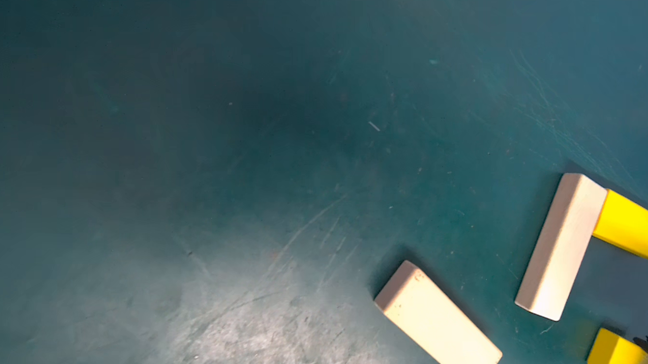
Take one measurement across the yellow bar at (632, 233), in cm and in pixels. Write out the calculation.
Actual size ≈ 3.0 cm
Edge pixels: (625, 250), (644, 208)
Size in pixels = √((644 − 625)² + (250 − 208)²) = 46 px
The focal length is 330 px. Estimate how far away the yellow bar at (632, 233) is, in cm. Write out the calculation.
Distance from the camera = focal length × actual size ÷ size in pixels = 330 × 3.0 ÷ 46 = 21.5 cm
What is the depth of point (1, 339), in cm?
12.1
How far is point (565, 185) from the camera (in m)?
0.207
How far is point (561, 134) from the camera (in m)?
0.209
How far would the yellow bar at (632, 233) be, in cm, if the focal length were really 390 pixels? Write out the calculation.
Distance from the camera = focal length × actual size ÷ size in pixels = 390 × 3.0 ÷ 46 = 25.4 cm
